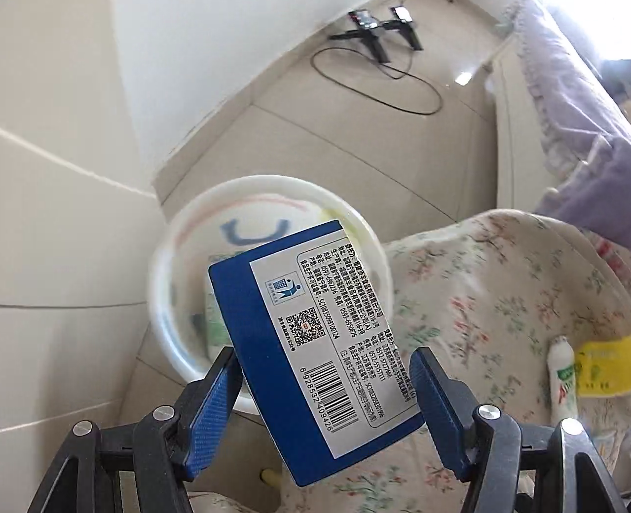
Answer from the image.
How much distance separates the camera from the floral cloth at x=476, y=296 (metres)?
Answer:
0.257 m
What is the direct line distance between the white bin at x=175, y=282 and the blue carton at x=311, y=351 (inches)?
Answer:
7.2 in
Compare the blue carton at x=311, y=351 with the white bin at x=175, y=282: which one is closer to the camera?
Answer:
the blue carton
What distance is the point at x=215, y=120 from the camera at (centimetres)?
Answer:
56.4 cm
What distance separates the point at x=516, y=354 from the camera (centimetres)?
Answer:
25.4 cm
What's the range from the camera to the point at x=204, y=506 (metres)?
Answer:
0.230 m
